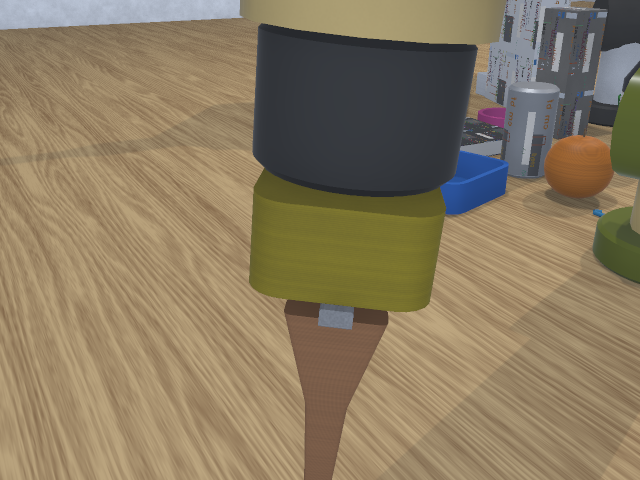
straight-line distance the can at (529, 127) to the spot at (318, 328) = 72.4 cm
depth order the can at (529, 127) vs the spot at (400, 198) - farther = The can at (529, 127)
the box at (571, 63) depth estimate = 101.9 cm
